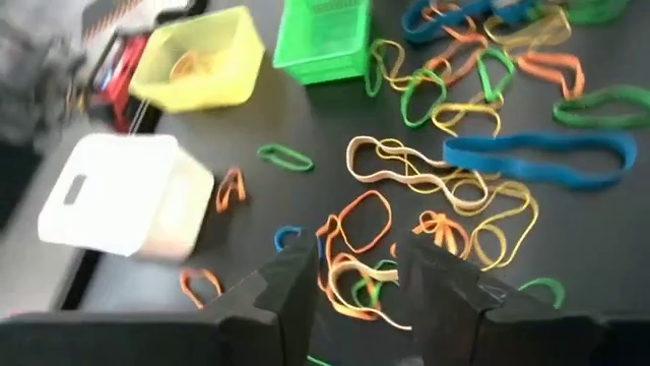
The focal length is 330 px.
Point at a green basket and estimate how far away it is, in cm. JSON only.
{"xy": [337, 25], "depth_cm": 46.8}
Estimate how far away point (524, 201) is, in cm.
30.1
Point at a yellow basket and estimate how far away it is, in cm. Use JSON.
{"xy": [188, 82], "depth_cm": 44.9}
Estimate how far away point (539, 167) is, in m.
0.30
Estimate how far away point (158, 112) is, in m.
0.56
